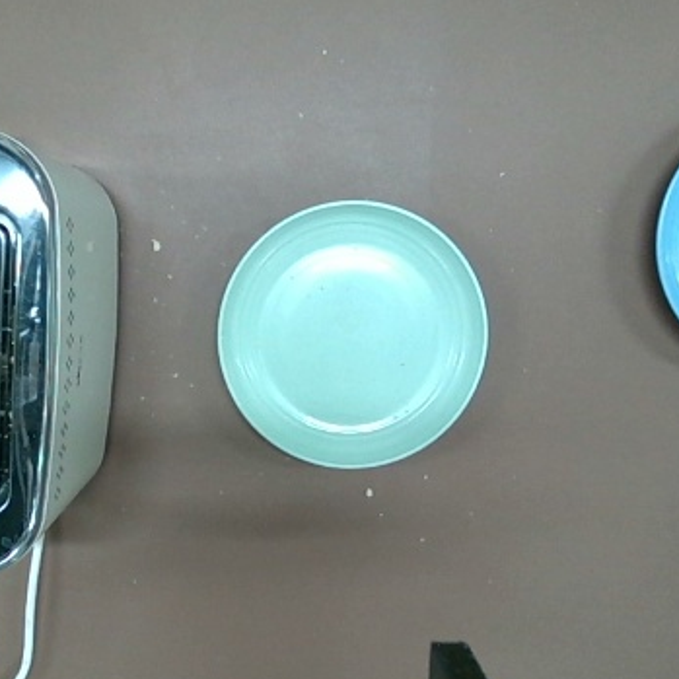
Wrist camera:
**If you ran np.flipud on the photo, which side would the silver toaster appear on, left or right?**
Left.

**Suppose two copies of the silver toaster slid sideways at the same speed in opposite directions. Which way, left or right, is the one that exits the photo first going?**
Left.

